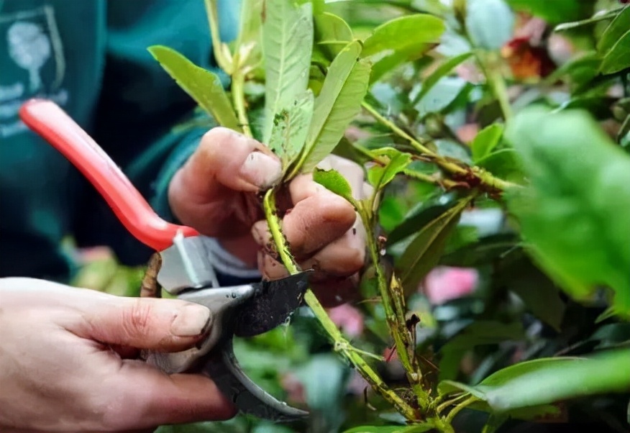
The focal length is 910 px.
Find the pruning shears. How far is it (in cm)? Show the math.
Location: (183, 270)
Edge pixels: (41, 99), (302, 416)
Span in pixels = √((302 - 41)² + (416 - 99)²) = 411 px
Physical span ≈ 20.7 cm
Depth = focal length · physical span / span in pixels = 910 · 20.7 / 411 = 45.8 cm
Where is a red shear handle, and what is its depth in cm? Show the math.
Location: (101, 174)
Edge pixels: (28, 101), (170, 244)
Span in pixels = √((170 - 28)² + (244 - 101)²) = 202 px
Physical span ≈ 10.9 cm
Depth = focal length · physical span / span in pixels = 910 · 10.9 / 202 = 49.1 cm
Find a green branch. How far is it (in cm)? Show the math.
Location: (326, 318)
Edge pixels: (263, 200), (410, 420)
Span in pixels = √((410 - 263)² + (420 - 200)²) = 265 px
Physical span ≈ 12.0 cm
Depth = focal length · physical span / span in pixels = 910 · 12.0 / 265 = 41.2 cm
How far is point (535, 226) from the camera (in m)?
0.28
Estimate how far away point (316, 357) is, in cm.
51.3
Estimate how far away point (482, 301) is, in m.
0.61
